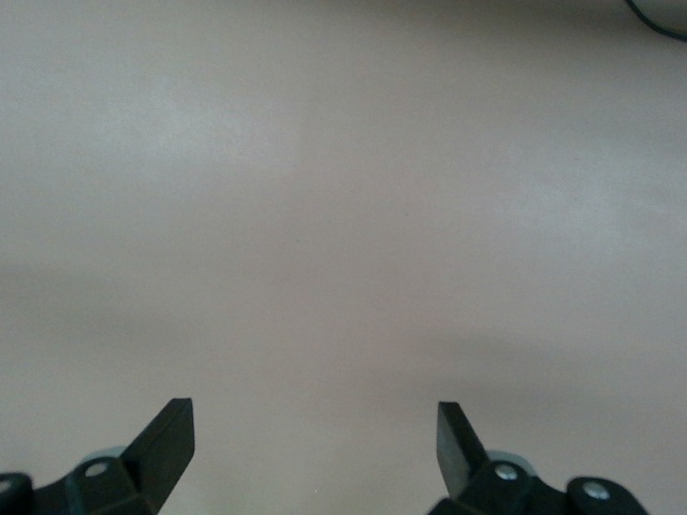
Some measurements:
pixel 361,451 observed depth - 62 cm
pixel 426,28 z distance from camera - 55 cm
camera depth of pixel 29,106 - 56 cm
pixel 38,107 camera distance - 56 cm
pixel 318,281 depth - 59 cm
